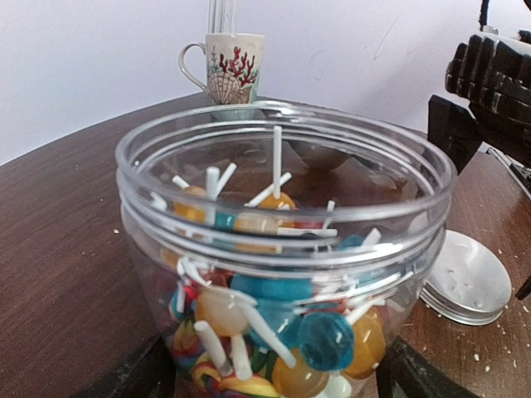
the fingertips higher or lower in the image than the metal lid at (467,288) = lower
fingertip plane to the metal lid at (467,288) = 4.7 cm
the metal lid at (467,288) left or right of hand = right
